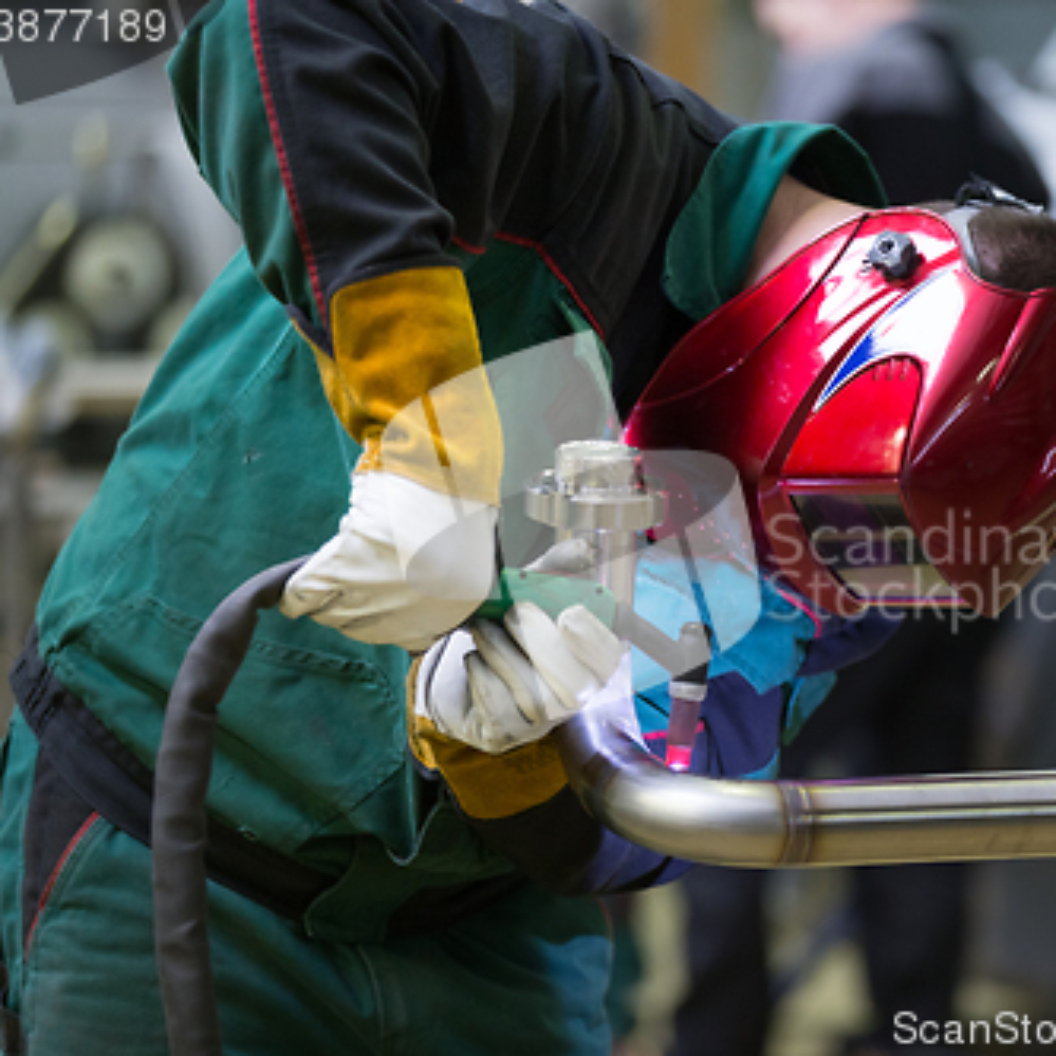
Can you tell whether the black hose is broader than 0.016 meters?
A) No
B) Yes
B) Yes
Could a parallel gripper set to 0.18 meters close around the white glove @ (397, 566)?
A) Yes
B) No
A) Yes
